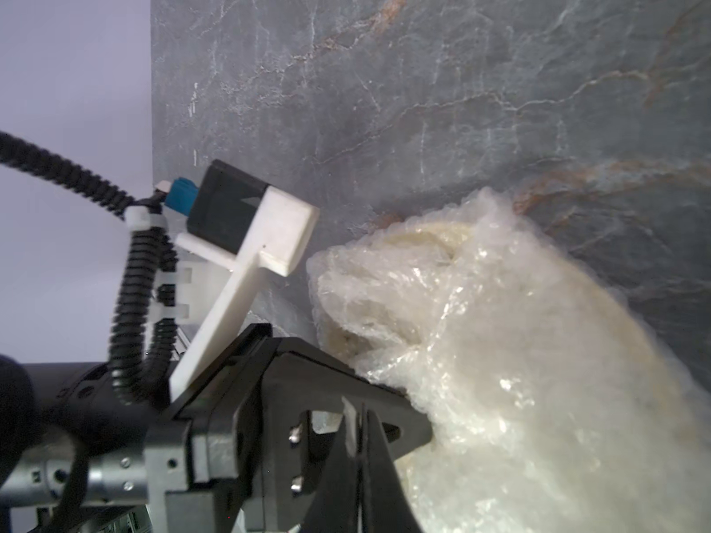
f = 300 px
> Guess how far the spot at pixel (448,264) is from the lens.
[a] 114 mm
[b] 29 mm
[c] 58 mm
[a] 114 mm
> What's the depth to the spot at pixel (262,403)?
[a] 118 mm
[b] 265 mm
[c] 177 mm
[a] 118 mm
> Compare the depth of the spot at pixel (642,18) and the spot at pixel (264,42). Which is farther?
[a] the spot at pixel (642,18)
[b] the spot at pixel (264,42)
[b] the spot at pixel (264,42)
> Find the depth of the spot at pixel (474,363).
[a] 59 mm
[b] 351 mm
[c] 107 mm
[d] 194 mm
[c] 107 mm
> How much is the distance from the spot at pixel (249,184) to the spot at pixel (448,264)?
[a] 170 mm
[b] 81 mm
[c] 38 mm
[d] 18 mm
[b] 81 mm
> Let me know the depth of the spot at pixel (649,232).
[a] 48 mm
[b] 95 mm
[b] 95 mm
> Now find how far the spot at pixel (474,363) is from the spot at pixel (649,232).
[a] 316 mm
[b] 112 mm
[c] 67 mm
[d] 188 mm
[c] 67 mm
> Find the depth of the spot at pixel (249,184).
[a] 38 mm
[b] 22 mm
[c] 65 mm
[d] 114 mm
[d] 114 mm
